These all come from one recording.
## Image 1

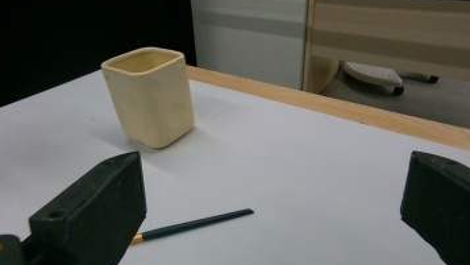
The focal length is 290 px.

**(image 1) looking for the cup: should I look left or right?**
Left

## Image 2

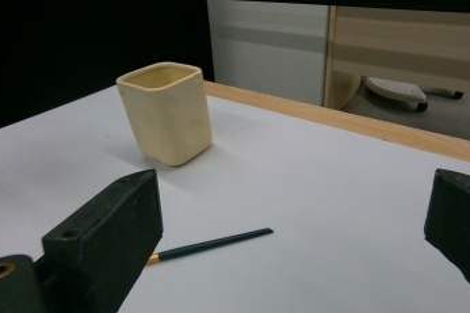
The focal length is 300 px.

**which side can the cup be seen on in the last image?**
Left

